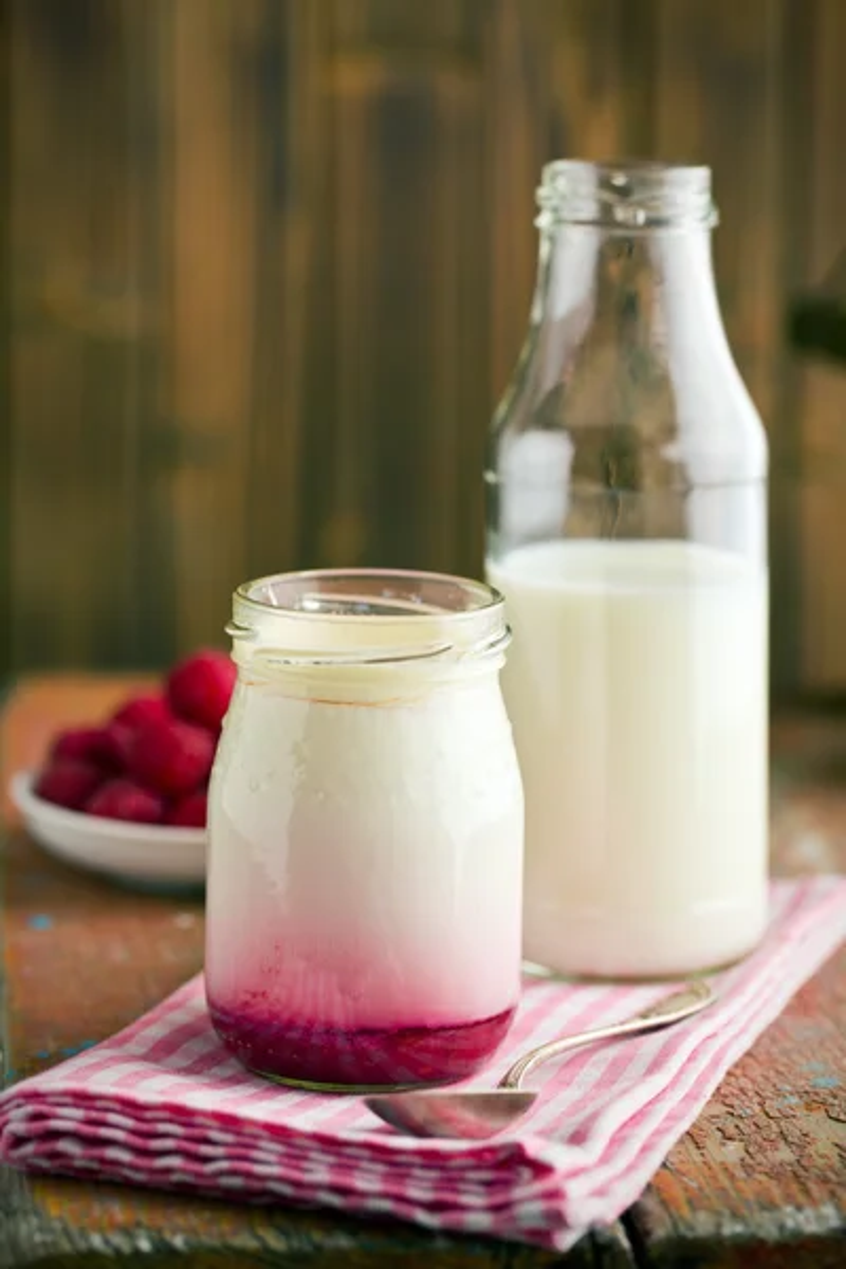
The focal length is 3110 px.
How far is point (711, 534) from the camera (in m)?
0.799
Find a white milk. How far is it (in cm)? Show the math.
Pixel: (637, 753)
Opposite edges: (629, 542), (650, 973)
Span in the image = sqrt((650 - 629)**2 + (973 - 542)**2) = 432 px
Actual span ~ 11.0 cm
Depth = focal length * actual span / span in the image = 3110 * 11.0 / 432 = 79.2 cm
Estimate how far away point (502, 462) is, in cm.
80.8
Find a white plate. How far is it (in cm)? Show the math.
Pixel: (113, 842)
Opposite edges: (13, 800), (204, 874)
Span in the image = sqrt((204 - 13)**2 + (874 - 800)**2) = 205 px
Actual span ~ 5.8 cm
Depth = focal length * actual span / span in the image = 3110 * 5.8 / 205 = 88.0 cm
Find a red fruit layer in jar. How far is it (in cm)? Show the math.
Pixel: (358, 1050)
Opposite edges: (223, 1041), (493, 1052)
Span in the image = sqrt((493 - 223)**2 + (1052 - 1041)**2) = 270 px
Actual span ~ 6.2 cm
Depth = focal length * actual span / span in the image = 3110 * 6.2 / 270 = 71.4 cm
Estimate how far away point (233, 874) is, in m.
0.713
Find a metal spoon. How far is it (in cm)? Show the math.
Pixel: (508, 1092)
Opposite edges: (402, 1130), (711, 995)
Span in the image = sqrt((711 - 402)**2 + (1130 - 995)**2) = 337 px
Actual span ~ 7.4 cm
Depth = focal length * actual span / span in the image = 3110 * 7.4 / 337 = 68.3 cm
